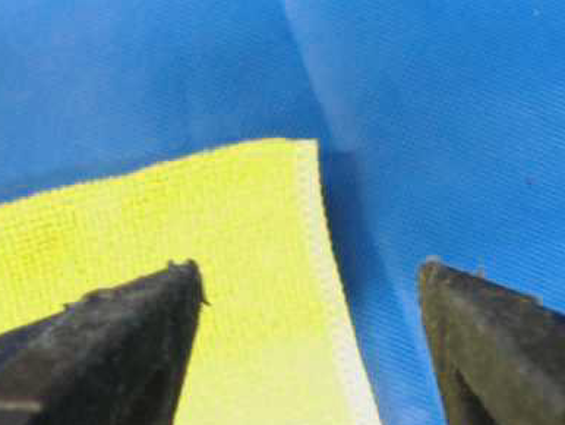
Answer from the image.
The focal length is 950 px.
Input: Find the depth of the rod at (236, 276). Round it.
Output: Not in frame
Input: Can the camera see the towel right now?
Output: Yep
